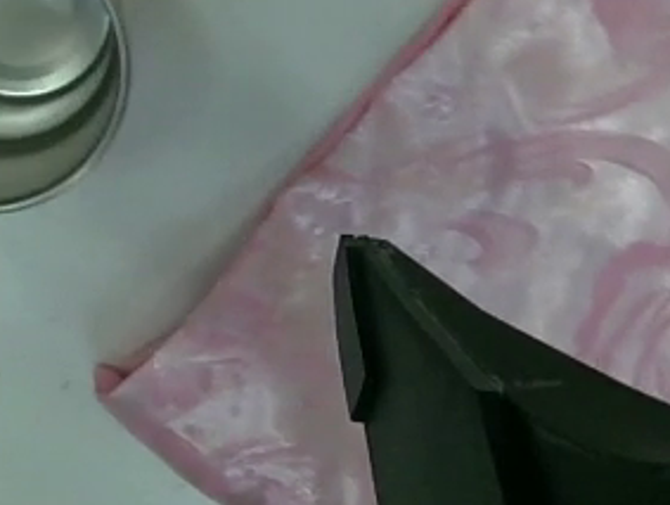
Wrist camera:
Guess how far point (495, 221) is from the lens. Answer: Close to 340 millimeters.
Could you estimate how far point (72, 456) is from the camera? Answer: 362 millimeters from the camera.
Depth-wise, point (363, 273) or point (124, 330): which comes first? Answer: Point (363, 273), I think.
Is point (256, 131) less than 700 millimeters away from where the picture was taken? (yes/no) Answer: yes
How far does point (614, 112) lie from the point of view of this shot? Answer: I'd say 329 millimeters.
